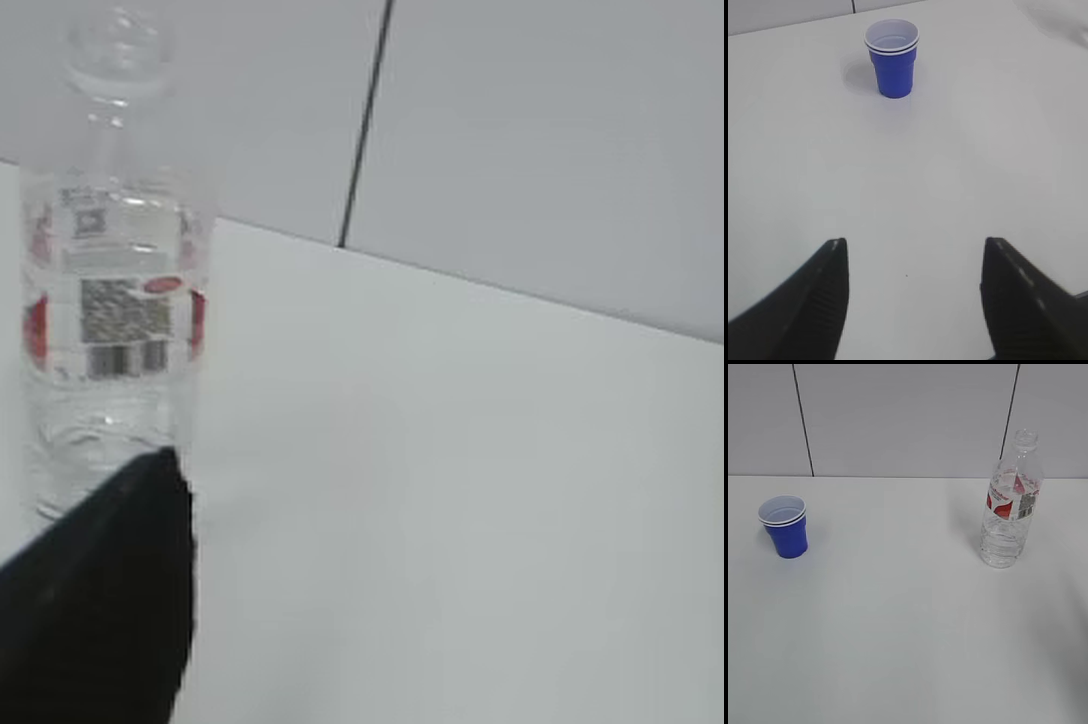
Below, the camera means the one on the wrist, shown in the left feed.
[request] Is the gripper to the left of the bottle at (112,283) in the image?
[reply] No.
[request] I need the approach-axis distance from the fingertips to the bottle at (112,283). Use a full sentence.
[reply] Depth-wise, along the approach, the bottle at (112,283) lies in front of the fingers by 21.5cm.
